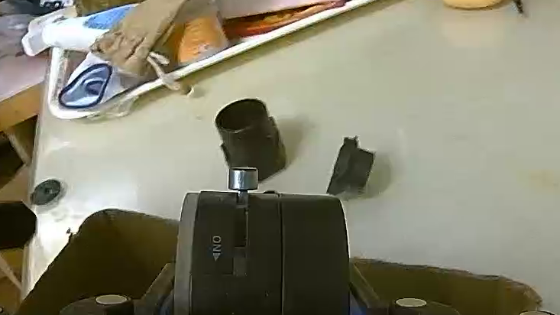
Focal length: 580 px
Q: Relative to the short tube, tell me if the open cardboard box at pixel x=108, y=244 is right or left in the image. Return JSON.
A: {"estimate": "left"}
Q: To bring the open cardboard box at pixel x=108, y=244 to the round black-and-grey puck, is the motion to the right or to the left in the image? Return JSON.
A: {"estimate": "right"}
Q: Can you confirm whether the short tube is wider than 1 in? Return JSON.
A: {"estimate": true}
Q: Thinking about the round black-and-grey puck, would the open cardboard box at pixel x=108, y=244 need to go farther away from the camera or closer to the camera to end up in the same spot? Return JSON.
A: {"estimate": "closer"}
